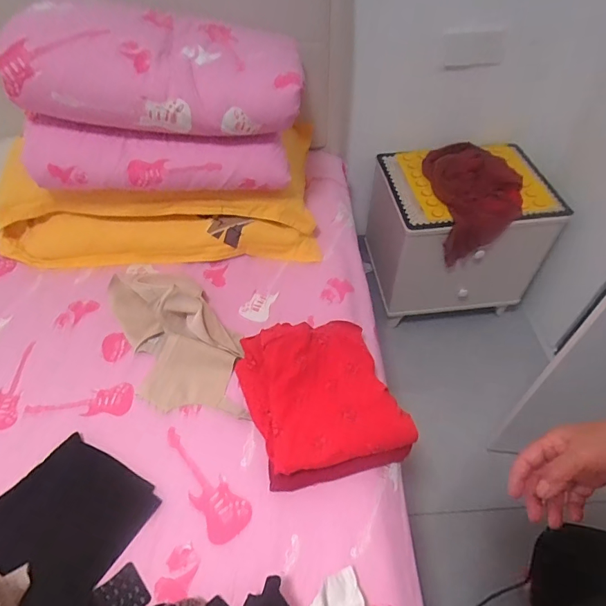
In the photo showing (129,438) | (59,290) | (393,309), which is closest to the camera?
(129,438)

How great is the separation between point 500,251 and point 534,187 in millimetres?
232

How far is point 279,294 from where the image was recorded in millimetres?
1003

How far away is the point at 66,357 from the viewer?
90.1 cm

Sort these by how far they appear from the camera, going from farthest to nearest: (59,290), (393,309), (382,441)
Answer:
(393,309) → (59,290) → (382,441)

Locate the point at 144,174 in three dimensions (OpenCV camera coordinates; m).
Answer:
(-0.328, -0.265, 0.892)

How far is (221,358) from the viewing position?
2.875 ft

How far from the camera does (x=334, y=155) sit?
1.309 meters

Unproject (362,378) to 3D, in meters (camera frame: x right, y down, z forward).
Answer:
(0.112, 0.142, 0.816)

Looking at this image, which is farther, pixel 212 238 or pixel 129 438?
pixel 212 238

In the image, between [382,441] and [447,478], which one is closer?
[382,441]

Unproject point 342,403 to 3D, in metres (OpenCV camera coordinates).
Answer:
(0.071, 0.184, 0.788)

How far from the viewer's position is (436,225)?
1248mm

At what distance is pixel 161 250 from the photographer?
1.054 m

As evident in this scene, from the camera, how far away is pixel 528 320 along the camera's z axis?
1649 mm

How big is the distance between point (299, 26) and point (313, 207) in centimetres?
43.8

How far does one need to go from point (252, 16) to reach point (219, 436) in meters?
0.986

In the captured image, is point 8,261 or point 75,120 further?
point 8,261

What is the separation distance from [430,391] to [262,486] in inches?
51.62

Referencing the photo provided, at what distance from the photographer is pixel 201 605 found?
60.0 centimetres

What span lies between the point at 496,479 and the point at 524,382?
2.616 feet

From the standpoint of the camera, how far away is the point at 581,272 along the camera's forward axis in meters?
1.484

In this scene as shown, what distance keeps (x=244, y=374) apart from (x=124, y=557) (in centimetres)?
34.8
